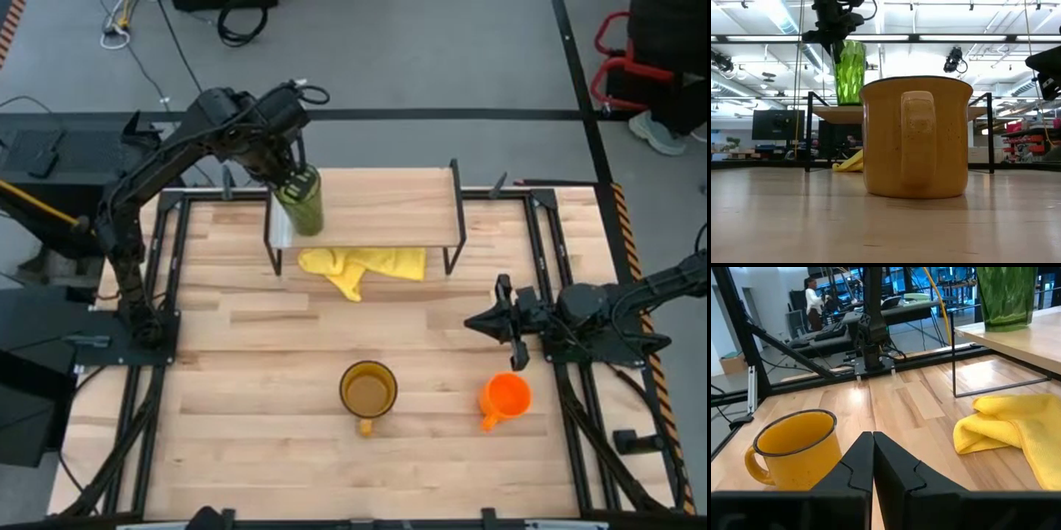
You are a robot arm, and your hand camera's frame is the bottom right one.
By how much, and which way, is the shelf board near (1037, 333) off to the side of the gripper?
23.6 centimeters to the right

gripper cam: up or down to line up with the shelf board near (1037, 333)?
up

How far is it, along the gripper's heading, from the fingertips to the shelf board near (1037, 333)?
22.9 centimeters

